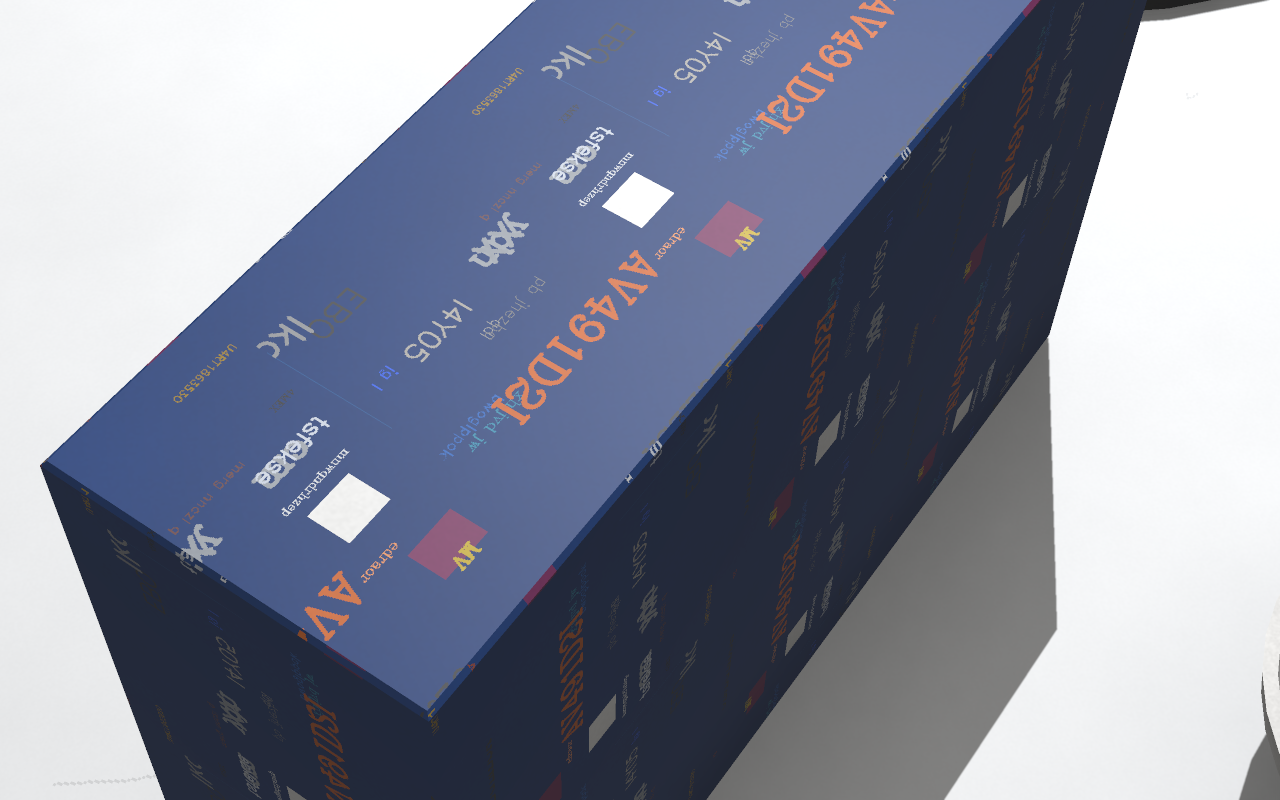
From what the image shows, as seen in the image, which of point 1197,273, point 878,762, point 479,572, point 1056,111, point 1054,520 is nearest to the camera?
point 479,572

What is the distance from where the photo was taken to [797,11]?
1.103 feet

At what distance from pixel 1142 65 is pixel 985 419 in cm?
13.0

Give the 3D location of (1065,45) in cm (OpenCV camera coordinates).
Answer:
(7.6, -6.3, 37.0)

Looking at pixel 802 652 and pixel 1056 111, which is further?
pixel 802 652

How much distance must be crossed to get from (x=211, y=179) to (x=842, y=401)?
0.222 meters

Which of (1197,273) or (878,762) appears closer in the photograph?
(878,762)

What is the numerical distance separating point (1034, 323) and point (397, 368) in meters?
0.218

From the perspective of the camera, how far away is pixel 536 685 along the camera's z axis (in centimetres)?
29.0

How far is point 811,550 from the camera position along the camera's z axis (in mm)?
393

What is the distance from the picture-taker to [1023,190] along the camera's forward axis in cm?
39.7

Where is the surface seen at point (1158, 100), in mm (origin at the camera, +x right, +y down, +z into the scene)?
(136, -78, 542)

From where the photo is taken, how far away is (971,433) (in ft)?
1.546

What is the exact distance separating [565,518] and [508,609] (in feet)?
0.052

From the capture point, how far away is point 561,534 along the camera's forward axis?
276 mm

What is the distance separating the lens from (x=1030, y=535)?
461 millimetres

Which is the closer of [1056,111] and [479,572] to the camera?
[479,572]

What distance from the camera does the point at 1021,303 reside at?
17.63 inches

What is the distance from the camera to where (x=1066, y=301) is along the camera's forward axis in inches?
19.73

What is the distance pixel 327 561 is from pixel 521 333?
4.5cm

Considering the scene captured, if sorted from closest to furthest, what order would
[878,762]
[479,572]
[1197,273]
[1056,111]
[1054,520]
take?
[479,572], [1056,111], [878,762], [1054,520], [1197,273]

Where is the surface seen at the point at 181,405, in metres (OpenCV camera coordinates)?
(-0.063, 0.001, 0.287)

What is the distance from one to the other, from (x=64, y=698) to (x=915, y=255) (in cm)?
20.4
